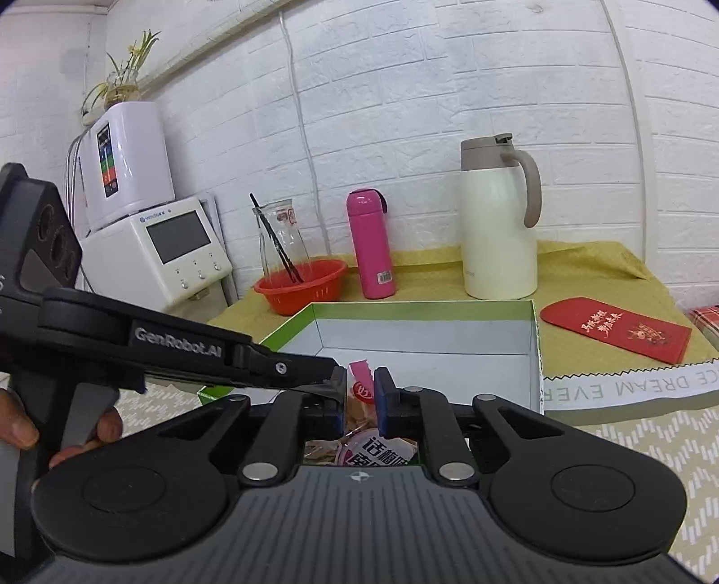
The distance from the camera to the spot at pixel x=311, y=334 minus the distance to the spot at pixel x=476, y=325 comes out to 8.4 cm.
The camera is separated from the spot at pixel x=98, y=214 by 66.0 cm.
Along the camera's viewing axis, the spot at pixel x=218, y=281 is 80.3 cm out.
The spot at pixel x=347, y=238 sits 69.1 cm from the camera.
